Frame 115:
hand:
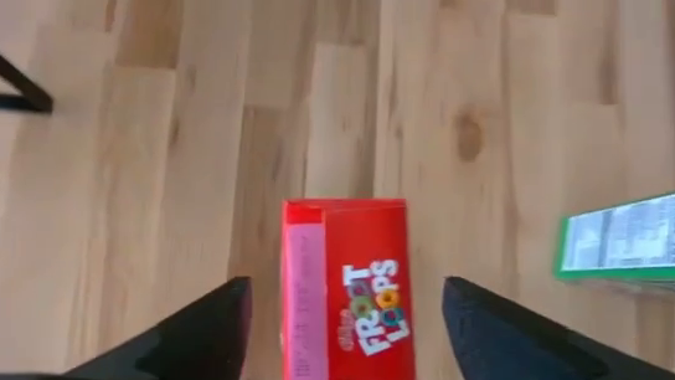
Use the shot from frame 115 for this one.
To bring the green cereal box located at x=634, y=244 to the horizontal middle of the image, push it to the left.
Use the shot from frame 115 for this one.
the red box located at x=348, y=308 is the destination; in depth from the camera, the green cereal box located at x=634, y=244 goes closer
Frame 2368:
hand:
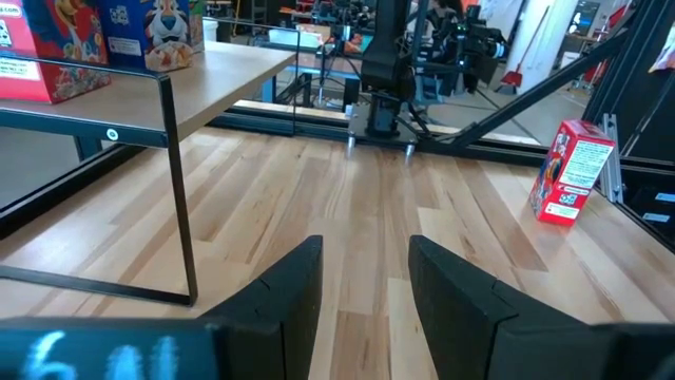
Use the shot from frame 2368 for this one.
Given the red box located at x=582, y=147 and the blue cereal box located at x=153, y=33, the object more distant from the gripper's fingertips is the red box.
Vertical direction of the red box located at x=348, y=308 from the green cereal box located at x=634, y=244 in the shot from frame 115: down
